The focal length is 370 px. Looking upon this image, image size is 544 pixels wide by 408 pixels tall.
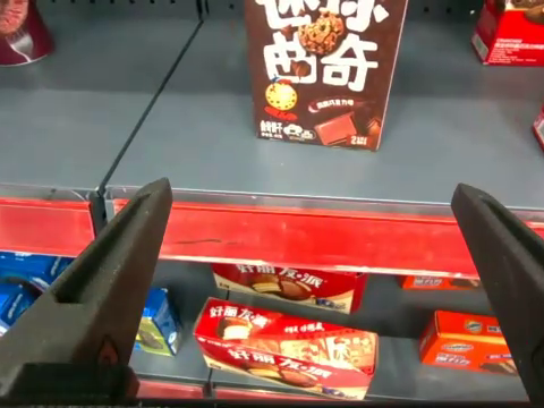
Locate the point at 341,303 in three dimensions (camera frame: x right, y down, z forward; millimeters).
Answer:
(109, 156, 577)

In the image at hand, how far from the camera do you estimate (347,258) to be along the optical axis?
0.235 meters

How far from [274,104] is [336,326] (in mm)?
323

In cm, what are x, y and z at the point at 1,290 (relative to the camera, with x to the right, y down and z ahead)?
(-36.8, 11.8, 51.8)

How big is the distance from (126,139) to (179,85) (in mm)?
85

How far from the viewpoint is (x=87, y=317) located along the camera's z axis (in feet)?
0.232

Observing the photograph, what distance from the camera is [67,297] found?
7.7cm

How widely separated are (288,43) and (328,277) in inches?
14.98

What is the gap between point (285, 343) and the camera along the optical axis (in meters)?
0.467

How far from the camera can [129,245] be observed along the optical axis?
0.090 metres

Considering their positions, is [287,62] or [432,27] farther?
[432,27]

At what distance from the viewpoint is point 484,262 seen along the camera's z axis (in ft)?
0.336

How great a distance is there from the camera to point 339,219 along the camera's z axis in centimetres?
22.7

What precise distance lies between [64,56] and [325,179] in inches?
12.90

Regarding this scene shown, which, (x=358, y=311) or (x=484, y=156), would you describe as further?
(x=358, y=311)

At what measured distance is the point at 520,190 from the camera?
226 mm

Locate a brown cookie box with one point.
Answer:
(322,69)

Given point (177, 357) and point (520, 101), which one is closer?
point (520, 101)
